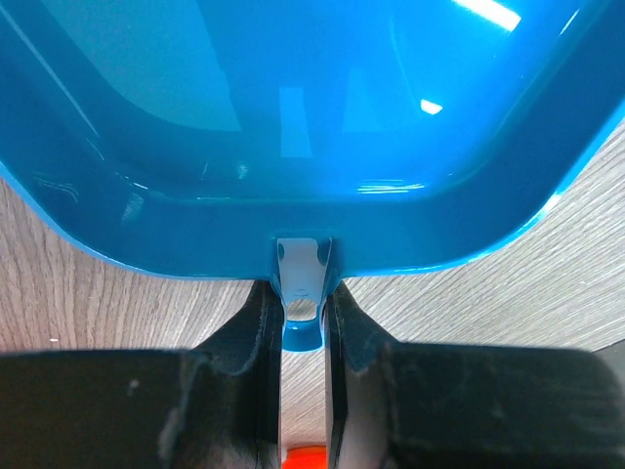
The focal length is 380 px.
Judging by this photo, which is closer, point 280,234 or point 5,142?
point 5,142

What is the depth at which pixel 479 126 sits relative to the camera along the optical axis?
0.332ft

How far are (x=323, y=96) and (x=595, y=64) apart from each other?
0.186 feet

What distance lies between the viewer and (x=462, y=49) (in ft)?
0.283

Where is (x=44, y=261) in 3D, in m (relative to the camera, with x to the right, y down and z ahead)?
(-0.095, 0.009, 0.134)

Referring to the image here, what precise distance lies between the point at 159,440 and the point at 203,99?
82mm

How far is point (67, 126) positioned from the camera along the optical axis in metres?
0.090

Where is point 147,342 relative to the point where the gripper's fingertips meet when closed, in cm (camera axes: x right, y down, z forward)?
(-7.8, 3.4, 3.8)

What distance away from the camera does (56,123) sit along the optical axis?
0.282 ft

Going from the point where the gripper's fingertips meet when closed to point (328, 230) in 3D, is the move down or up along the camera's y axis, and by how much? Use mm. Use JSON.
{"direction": "up", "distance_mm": 20}

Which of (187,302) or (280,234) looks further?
(187,302)

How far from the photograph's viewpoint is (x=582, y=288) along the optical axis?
0.169m

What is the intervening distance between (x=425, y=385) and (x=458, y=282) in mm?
137

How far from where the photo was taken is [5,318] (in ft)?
0.531

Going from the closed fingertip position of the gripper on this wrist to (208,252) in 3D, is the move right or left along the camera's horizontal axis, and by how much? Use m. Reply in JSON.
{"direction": "left", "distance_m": 0.026}

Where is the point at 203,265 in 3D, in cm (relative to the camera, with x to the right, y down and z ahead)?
(-3.0, 0.8, 10.6)

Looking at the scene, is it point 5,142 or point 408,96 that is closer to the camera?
point 5,142

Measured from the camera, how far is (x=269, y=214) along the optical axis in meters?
0.116

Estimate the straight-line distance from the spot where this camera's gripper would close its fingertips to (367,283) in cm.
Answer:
2.6

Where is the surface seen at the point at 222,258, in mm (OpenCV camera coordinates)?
(-26, 6, 108)

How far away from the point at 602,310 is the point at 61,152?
230 millimetres

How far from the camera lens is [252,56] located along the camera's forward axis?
0.086 metres

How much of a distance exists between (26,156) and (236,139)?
0.047 m

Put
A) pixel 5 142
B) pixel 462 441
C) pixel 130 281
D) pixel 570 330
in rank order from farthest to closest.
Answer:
pixel 570 330
pixel 130 281
pixel 5 142
pixel 462 441

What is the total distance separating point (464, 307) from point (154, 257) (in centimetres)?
13.7

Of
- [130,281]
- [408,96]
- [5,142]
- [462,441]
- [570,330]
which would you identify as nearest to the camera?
[462,441]

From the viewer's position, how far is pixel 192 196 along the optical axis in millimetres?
115
